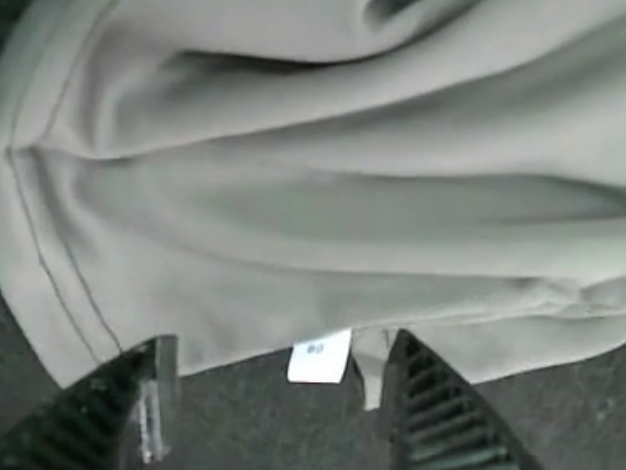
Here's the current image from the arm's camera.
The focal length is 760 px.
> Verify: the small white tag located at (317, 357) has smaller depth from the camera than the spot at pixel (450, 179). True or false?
False.
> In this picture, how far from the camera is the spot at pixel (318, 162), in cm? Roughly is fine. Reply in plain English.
The spot at pixel (318, 162) is at a depth of 17 cm.
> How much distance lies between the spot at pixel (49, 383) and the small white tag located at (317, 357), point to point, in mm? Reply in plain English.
The distance from the spot at pixel (49, 383) to the small white tag located at (317, 357) is 74 mm.
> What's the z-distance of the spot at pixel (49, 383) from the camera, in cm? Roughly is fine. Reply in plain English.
From the lens, the spot at pixel (49, 383) is about 21 cm away.
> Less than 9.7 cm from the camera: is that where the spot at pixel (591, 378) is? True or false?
False.
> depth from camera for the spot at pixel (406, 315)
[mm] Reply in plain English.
The range from the camera to the spot at pixel (406, 315) is 189 mm.
